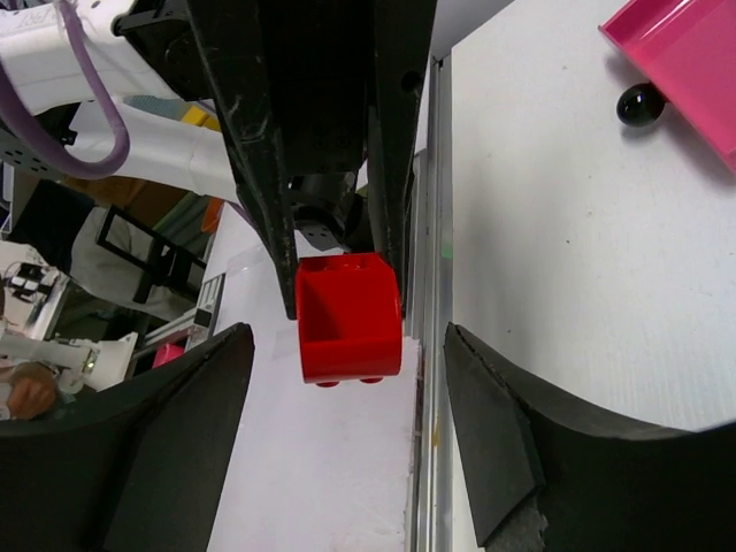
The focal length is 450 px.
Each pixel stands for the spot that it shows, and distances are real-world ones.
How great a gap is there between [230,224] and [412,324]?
63.8 cm

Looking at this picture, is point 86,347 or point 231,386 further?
point 86,347

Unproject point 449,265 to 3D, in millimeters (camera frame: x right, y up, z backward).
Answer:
(80, 18, -448)

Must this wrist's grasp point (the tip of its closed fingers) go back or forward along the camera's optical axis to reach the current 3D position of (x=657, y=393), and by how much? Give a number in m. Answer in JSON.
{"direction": "forward", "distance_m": 0.124}

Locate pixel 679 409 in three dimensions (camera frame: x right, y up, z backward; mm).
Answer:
(183, -75, -262)

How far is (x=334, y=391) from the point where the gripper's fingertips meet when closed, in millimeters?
366

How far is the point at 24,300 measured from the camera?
279.1 cm

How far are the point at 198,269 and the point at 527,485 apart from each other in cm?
226.5

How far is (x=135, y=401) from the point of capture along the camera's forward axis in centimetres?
8.1

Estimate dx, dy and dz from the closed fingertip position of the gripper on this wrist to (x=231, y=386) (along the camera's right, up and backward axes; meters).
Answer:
(-0.032, -0.013, 0.023)

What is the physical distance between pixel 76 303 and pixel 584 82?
3.719 m

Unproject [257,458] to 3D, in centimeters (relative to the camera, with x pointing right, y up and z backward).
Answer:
(-14.0, -22.1, -56.5)

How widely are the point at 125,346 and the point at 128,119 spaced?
746mm

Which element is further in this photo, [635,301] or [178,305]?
[178,305]

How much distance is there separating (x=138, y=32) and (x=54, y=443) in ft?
0.908

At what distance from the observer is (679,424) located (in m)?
0.260

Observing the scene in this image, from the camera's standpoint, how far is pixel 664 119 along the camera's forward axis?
33.6 centimetres

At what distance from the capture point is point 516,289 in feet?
1.241

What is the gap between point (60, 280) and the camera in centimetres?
286.0

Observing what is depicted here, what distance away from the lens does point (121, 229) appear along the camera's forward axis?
189.1 centimetres

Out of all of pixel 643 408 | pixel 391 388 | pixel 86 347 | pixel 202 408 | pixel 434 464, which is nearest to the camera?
pixel 202 408

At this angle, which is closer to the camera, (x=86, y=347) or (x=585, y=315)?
(x=585, y=315)

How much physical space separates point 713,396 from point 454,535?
0.200m

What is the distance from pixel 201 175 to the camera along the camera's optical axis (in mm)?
416

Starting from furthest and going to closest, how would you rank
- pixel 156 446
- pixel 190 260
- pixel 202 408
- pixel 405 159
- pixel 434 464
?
1. pixel 190 260
2. pixel 434 464
3. pixel 405 159
4. pixel 202 408
5. pixel 156 446

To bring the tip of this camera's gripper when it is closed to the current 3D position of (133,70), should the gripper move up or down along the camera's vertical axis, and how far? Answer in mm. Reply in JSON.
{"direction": "up", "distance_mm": 153}

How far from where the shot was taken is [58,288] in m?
2.840
